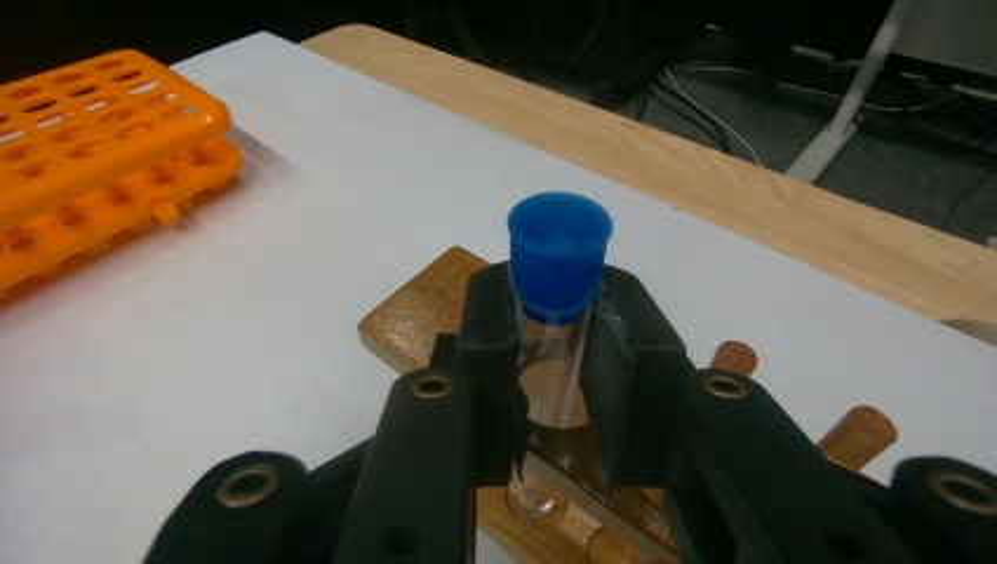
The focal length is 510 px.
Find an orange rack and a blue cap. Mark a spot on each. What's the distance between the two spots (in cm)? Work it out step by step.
Orange rack: at (116, 149), depth ≈ 24.0 cm
Blue cap: at (558, 222), depth ≈ 7.2 cm
Offset across the image ≈ 19.7 cm
Depth offset = 24.0 - 7.2 = 16.8 cm
Straight-line distance = sqrt(offset across the image^2 + depth offset^2) = sqrt(19.7^2 + 16.8^2) = 25.9 cm
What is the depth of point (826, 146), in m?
1.337
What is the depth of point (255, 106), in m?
0.363
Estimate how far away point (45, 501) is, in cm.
17.8
